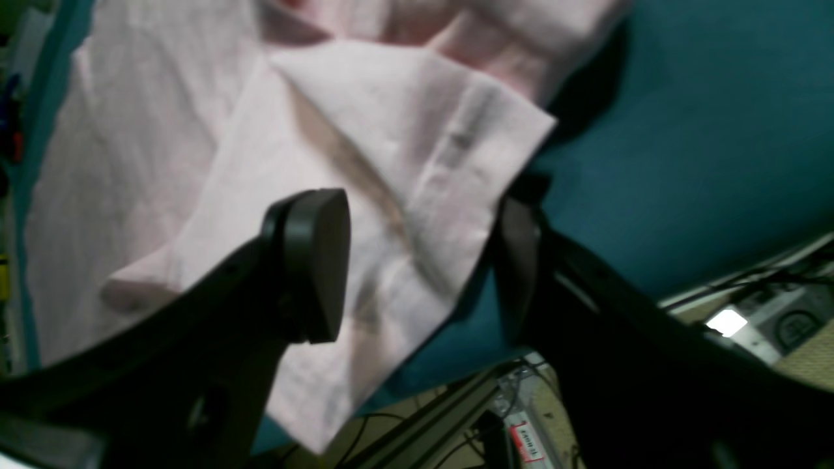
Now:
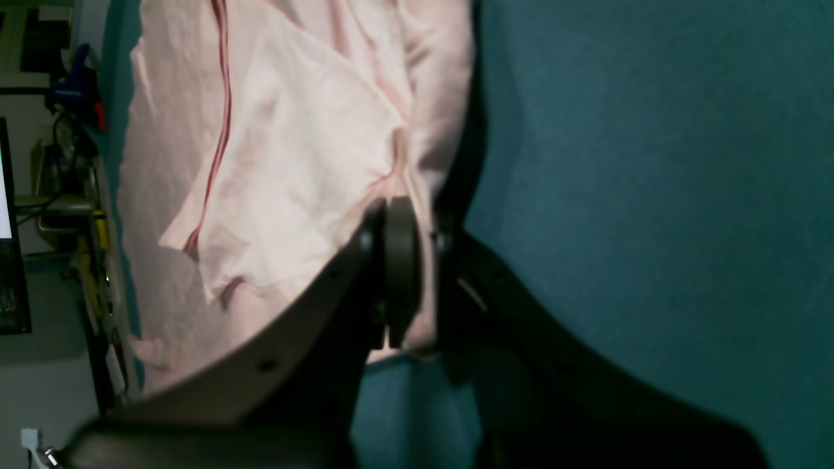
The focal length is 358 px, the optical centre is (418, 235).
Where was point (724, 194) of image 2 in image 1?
out of view
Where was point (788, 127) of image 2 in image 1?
out of view
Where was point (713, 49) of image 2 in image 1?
out of view
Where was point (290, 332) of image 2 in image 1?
on the gripper
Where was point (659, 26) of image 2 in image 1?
out of view
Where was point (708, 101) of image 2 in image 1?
out of view
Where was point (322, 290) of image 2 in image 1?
on the gripper
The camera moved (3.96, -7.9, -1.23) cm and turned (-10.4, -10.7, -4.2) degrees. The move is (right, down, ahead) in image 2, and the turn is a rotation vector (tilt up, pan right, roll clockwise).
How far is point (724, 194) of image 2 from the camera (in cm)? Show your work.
Match in image 1: out of view, so can't triangulate
Estimated depth ≈ 7.3 cm
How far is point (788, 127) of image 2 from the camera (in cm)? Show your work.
Match in image 1: out of view, so can't triangulate
Estimated depth ≈ 6.6 cm
